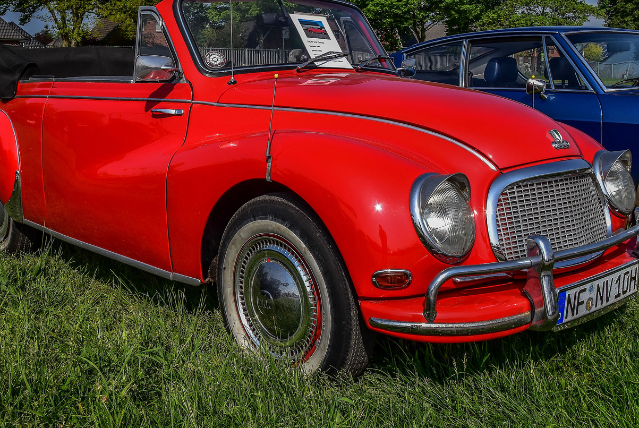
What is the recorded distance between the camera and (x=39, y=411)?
7.08 feet

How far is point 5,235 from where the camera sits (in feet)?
14.6

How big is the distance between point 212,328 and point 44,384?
0.92m

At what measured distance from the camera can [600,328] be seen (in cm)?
303

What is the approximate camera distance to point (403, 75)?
13.3 feet

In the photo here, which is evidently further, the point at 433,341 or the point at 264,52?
the point at 264,52

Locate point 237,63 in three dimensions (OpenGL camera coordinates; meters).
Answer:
(-0.46, 0.84, -3.29)

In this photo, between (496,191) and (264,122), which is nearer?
(496,191)

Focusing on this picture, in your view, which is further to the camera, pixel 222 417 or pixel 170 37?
pixel 170 37

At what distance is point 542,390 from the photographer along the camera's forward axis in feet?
8.00

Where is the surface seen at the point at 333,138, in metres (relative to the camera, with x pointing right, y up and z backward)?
(0.06, 0.31, -2.47)

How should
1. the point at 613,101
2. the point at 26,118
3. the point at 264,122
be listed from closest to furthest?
the point at 264,122, the point at 26,118, the point at 613,101

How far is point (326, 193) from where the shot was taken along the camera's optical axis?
91.6 inches

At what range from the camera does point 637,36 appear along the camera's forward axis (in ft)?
19.0

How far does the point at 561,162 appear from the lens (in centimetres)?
261

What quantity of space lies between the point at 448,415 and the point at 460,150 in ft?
3.45

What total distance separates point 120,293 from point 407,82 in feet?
6.87

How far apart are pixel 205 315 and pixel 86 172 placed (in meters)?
1.15

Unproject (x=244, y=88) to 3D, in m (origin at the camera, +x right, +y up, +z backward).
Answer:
(-0.39, 0.65, -3.04)

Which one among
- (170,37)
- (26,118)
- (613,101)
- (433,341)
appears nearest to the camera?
(433,341)

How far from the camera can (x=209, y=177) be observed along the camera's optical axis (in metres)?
2.81

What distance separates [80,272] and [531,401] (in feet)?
9.95

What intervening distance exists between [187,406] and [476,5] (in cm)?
4696
